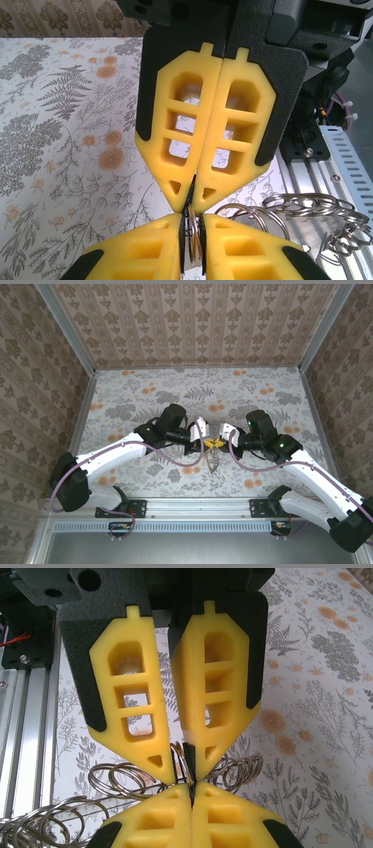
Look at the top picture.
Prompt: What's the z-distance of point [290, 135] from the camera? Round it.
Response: 36 cm.

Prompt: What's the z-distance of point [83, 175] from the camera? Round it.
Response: 33 cm.

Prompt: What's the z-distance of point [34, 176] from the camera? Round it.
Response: 33 cm.

